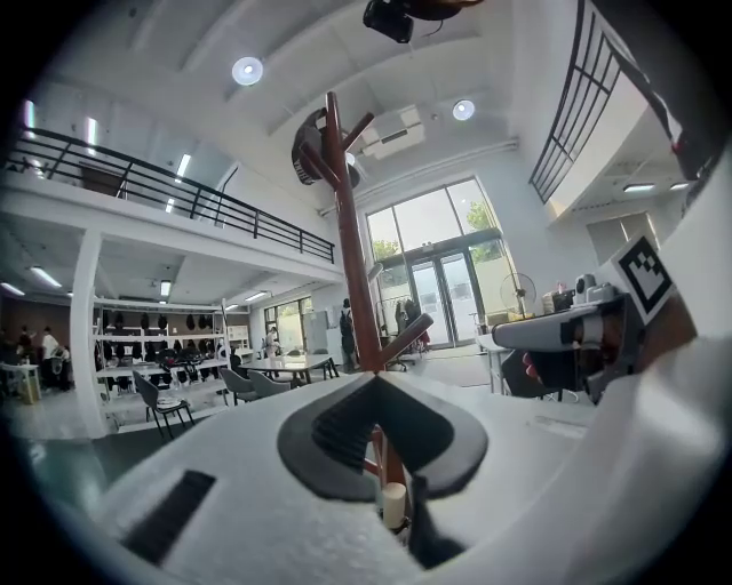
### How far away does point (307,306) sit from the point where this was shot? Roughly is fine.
The camera is 5.7m from point (307,306).

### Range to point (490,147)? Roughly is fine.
Approximately 3.2m.

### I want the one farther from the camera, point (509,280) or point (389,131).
Point (509,280) is the more distant one.

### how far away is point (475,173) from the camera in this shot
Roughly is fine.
3.8m.

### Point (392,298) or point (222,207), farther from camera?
Point (392,298) is further.

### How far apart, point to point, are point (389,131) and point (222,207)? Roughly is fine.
Approximately 3.7m.

